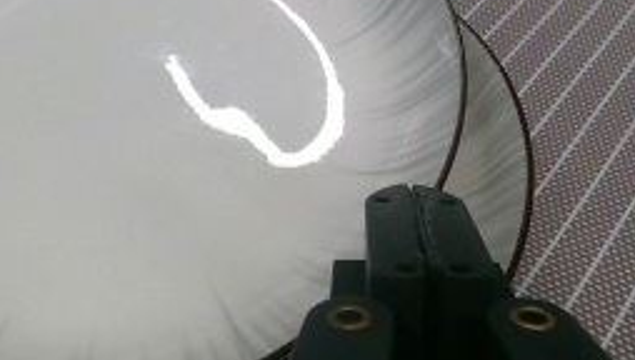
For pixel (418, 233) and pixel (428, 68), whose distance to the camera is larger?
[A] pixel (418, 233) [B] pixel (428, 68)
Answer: B
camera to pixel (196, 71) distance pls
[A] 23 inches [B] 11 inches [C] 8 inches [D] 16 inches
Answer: C
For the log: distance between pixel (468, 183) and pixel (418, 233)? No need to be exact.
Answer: 2 inches
